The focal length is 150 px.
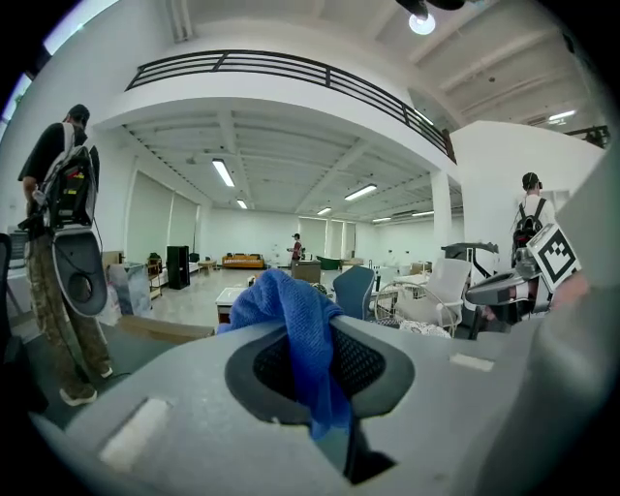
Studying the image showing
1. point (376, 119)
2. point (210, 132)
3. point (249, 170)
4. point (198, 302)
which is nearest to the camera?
point (376, 119)

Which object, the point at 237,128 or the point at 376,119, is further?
the point at 237,128

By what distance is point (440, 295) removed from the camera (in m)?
1.090

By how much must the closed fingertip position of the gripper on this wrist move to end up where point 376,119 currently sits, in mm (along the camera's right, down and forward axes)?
(795, -1644, 1297)

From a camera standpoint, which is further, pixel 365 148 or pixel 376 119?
pixel 365 148

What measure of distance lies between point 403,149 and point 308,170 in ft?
6.410

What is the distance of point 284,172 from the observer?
3186 mm

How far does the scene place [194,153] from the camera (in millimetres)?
2075

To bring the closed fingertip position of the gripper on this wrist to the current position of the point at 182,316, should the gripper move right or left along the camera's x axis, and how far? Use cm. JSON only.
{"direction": "left", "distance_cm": 216.4}

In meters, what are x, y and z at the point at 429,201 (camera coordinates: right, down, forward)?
(3.773, -1.458, 3.861)

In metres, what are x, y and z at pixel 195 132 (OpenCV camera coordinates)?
(-1.794, -1.753, 1.536)

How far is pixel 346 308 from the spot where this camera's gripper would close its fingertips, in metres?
1.099

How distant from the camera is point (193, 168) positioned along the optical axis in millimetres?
2624

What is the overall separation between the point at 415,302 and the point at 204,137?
3625 millimetres

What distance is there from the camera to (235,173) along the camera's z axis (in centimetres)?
310.9

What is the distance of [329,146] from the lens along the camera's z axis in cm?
214.5

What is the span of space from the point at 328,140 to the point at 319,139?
153 mm

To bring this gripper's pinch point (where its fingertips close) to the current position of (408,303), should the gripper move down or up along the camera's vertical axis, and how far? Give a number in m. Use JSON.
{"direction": "down", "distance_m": 0.513}

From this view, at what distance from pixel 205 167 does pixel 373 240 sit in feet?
19.143

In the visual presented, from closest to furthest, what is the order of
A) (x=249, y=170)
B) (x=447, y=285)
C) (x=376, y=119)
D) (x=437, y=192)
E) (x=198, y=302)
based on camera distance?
(x=447, y=285) < (x=376, y=119) < (x=437, y=192) < (x=198, y=302) < (x=249, y=170)

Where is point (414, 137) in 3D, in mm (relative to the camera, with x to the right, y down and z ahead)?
(1536, -1651, 1634)

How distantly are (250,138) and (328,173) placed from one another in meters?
1.735

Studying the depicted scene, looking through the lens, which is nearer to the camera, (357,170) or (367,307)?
(367,307)

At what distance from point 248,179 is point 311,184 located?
1704mm

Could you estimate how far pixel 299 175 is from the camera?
10.843 feet

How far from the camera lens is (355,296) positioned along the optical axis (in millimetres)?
1004

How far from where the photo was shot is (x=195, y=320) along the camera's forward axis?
5.979 ft
